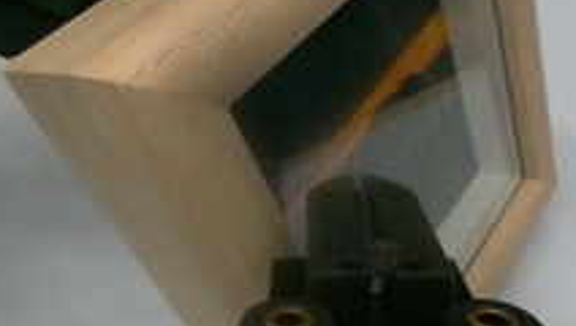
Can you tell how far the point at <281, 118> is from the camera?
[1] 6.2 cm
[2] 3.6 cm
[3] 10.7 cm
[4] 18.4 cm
[3]
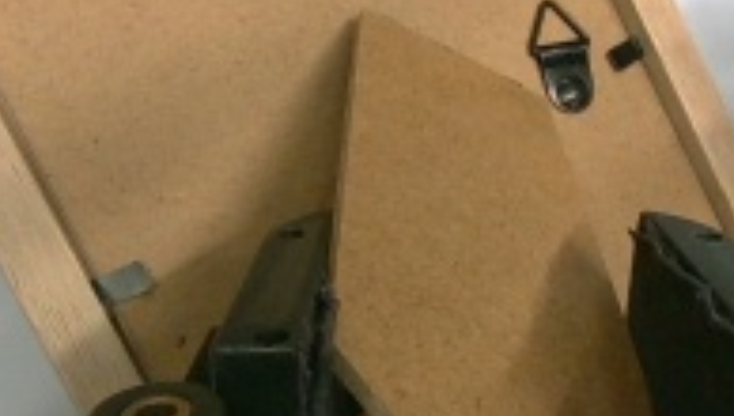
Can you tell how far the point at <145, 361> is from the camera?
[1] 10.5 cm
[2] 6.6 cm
[1]
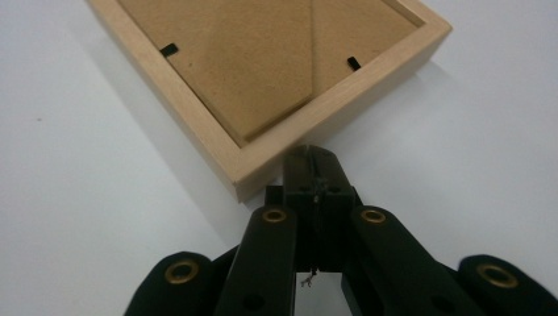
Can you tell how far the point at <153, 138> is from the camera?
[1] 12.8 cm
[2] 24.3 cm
[1]
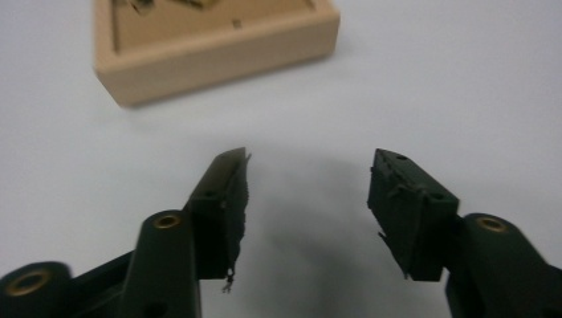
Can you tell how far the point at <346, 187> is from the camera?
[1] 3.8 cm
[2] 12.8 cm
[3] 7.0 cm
[2]
